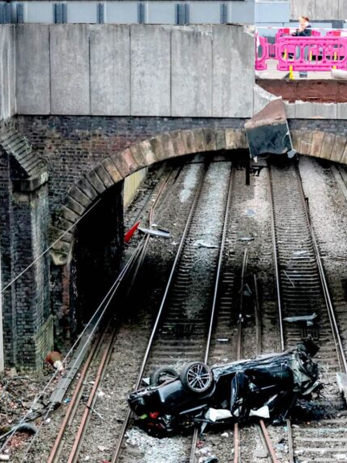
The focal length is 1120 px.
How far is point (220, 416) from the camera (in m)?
15.12
